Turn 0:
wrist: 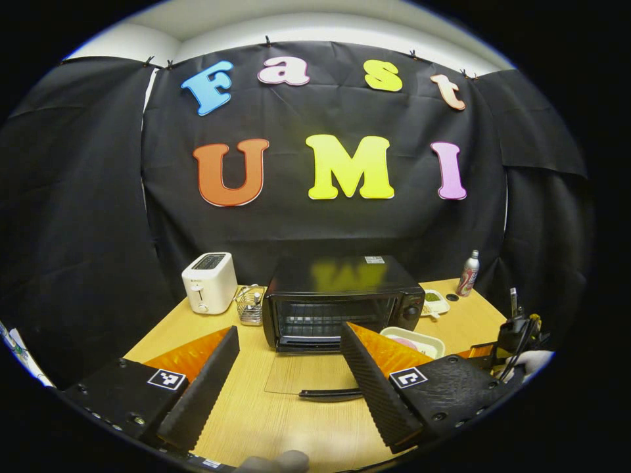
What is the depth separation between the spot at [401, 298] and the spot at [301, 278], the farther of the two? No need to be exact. about 6 centimetres
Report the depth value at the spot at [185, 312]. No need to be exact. about 50 centimetres
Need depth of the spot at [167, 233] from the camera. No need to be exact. about 70 centimetres
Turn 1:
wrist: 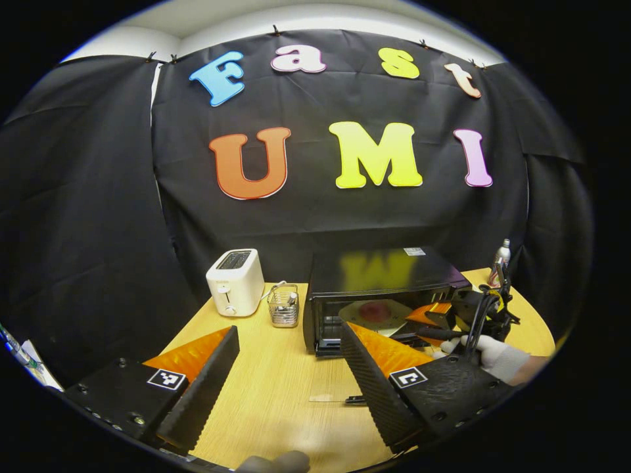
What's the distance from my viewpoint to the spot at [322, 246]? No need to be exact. about 74 centimetres
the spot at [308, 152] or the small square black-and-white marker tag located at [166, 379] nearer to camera the small square black-and-white marker tag located at [166, 379]
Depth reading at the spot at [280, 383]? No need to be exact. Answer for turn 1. about 31 centimetres
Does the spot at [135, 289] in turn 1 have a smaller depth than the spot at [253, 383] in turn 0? no
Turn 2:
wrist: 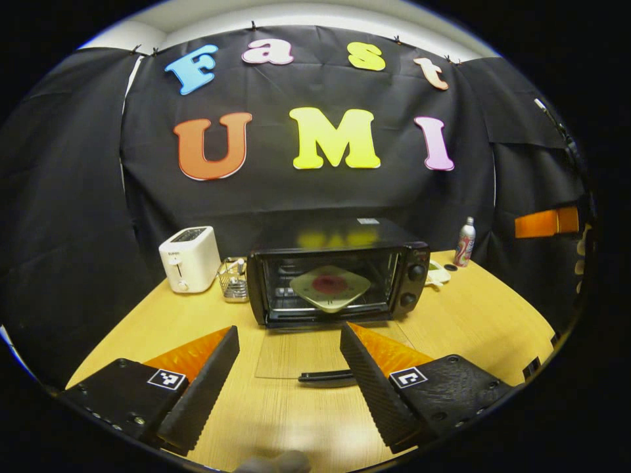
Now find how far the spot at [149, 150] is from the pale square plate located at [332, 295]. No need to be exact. about 84 centimetres
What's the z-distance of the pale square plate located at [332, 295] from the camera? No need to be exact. about 39 centimetres
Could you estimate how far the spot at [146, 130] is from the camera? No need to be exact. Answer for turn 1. about 50 centimetres
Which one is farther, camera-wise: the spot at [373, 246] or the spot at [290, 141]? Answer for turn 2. the spot at [290, 141]
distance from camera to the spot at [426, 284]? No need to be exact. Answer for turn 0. about 68 centimetres
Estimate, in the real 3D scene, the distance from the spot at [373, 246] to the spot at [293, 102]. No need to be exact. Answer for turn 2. about 66 centimetres
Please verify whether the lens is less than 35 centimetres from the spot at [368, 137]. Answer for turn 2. no
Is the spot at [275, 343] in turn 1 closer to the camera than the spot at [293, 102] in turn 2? yes
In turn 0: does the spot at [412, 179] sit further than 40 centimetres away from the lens yes
